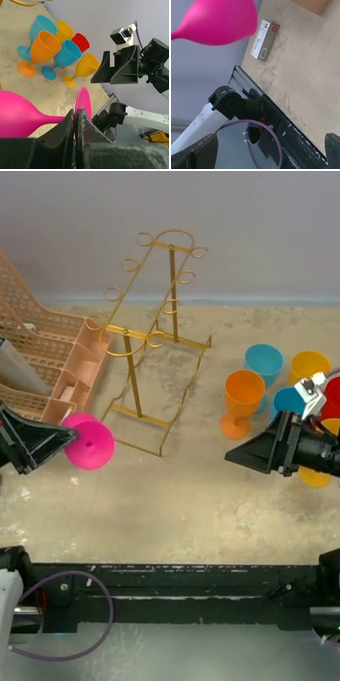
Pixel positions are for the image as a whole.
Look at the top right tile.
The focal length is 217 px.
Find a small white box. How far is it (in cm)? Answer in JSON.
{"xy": [264, 32], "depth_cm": 62.8}
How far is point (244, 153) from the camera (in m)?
0.693
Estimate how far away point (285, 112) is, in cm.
55.5
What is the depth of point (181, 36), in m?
0.302
